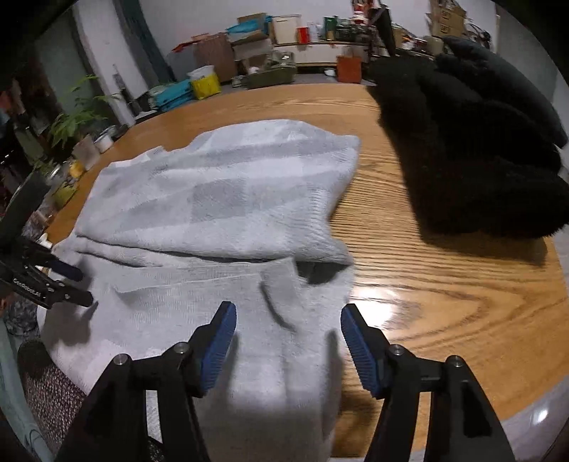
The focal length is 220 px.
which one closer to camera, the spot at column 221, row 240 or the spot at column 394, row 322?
The spot at column 394, row 322

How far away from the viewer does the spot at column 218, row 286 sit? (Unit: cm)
Approx. 18.3 centimetres

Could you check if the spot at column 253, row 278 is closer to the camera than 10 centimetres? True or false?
False

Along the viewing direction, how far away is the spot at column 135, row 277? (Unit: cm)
Approx. 21.4 centimetres

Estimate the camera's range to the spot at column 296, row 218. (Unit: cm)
Approx. 18.4 centimetres

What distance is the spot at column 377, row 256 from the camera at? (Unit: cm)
Approx. 19.0 centimetres

